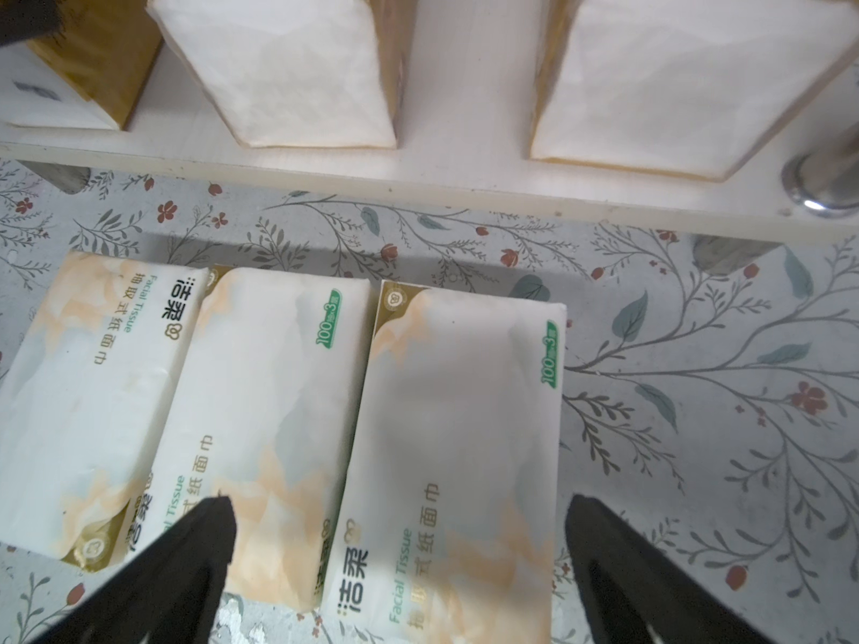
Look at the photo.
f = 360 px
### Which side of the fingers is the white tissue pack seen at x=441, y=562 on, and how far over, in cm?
1.5 right

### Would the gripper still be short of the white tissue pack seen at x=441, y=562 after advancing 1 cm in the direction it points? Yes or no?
Yes

